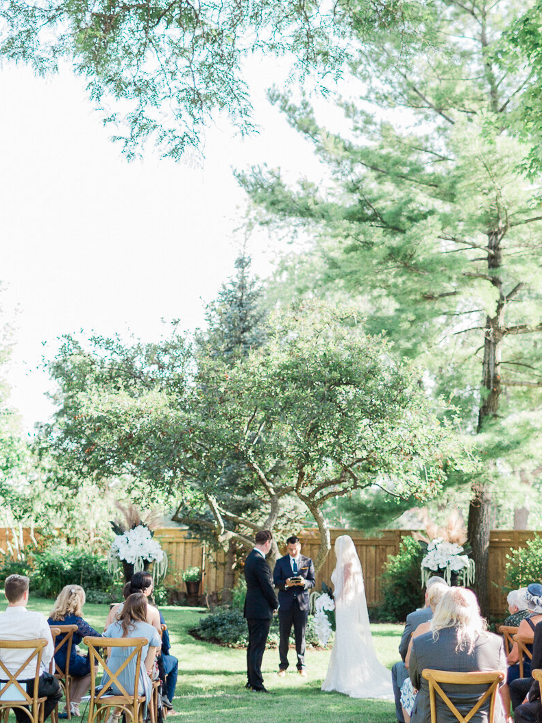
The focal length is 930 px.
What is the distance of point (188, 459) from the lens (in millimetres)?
13078

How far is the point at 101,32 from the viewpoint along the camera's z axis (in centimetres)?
639

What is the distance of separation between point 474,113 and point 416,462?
7.34m

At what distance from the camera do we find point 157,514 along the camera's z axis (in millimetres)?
31894

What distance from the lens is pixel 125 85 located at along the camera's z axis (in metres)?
6.72

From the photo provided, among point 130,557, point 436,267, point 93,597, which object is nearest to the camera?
point 130,557

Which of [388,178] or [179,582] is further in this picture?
[179,582]

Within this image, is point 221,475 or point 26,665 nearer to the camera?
point 26,665

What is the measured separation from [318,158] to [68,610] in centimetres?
1130

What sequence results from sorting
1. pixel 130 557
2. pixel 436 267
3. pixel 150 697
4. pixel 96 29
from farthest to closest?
pixel 436 267 → pixel 130 557 → pixel 150 697 → pixel 96 29

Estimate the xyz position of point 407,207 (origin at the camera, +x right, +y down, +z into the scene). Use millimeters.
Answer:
(2413, -2714, 16179)

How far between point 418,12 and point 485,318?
1147 centimetres

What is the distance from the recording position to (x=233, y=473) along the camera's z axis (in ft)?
55.2

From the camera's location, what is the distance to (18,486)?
21.6 meters

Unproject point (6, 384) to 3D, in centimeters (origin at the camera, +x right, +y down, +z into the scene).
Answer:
(-1052, 85, 3776)

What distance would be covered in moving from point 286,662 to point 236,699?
6.46 ft

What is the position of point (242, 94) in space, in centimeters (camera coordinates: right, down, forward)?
(-22, -204, 699)

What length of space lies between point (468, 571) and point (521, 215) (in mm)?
6510

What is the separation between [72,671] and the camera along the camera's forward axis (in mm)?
8583

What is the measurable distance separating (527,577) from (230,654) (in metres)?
4.93

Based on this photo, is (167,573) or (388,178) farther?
(167,573)

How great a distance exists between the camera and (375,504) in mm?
17584

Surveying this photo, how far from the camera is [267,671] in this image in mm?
11982
